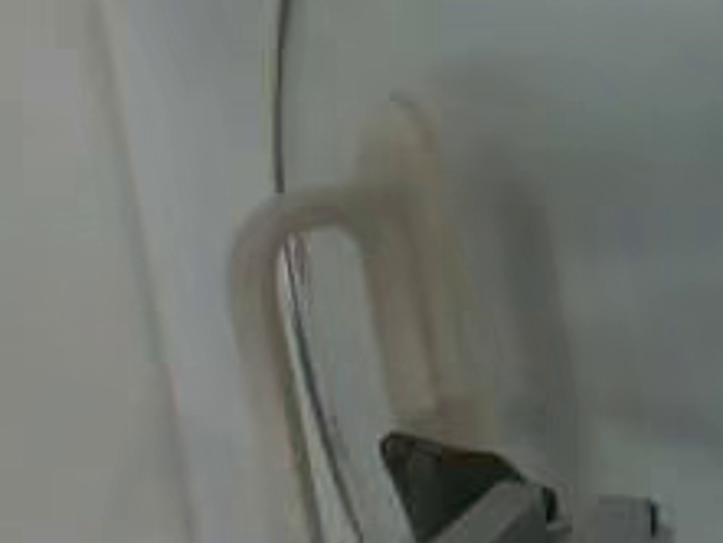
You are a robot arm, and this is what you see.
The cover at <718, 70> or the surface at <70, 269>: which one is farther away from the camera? The surface at <70, 269>
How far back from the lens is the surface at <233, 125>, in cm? About 42.5 centimetres
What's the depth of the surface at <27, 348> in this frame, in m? About 0.589 metres
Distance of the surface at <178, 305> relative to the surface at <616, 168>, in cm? About 37.4 centimetres
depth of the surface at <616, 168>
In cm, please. About 22.9 centimetres
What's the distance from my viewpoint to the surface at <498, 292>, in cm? About 28.0 centimetres
